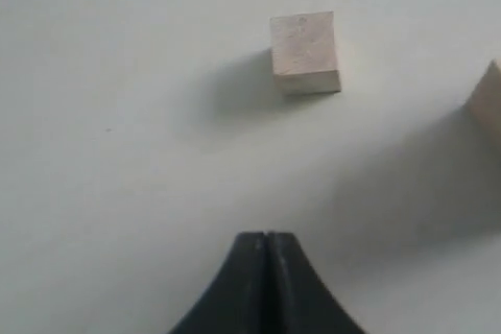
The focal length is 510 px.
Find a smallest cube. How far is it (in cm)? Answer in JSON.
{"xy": [305, 68], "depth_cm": 29.6}
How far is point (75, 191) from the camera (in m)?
0.35
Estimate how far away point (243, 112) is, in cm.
33.8
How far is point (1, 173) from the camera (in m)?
0.36
